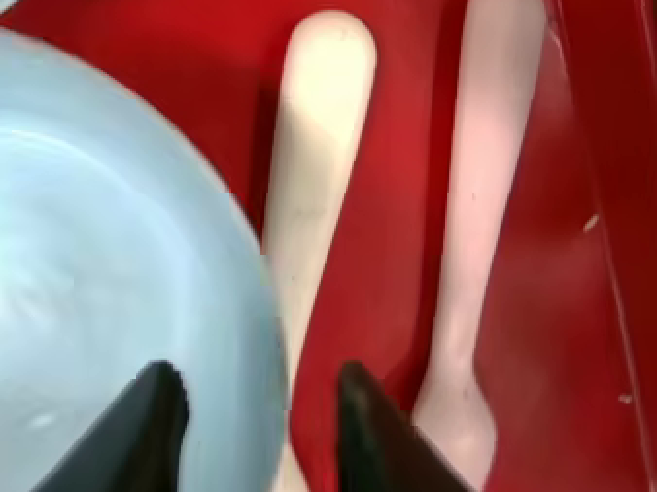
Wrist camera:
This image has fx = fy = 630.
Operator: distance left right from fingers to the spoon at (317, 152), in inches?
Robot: Right by 0.5 in.
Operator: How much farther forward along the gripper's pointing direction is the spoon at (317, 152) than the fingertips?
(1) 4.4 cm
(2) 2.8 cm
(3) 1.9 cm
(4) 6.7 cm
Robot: 4
